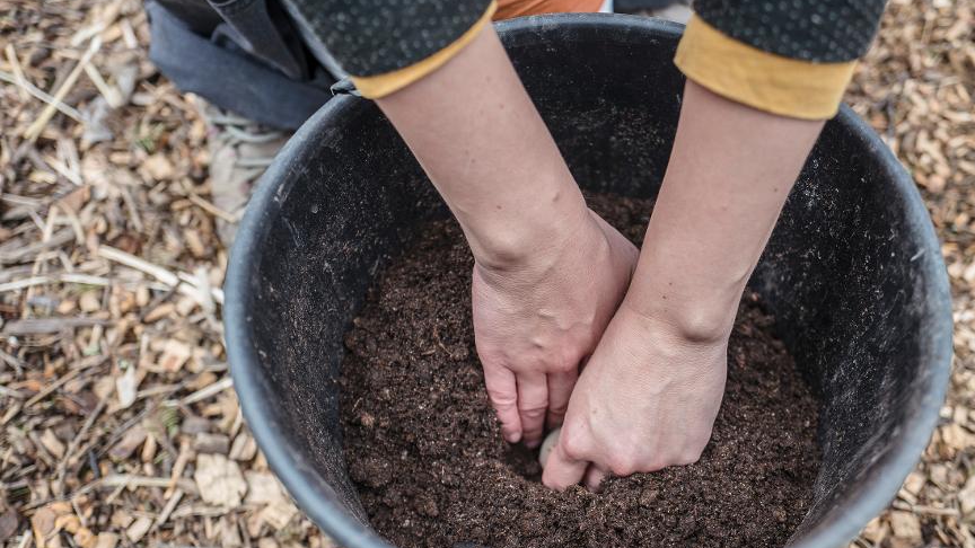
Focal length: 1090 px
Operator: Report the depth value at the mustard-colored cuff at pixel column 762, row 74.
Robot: About 0.490 m.
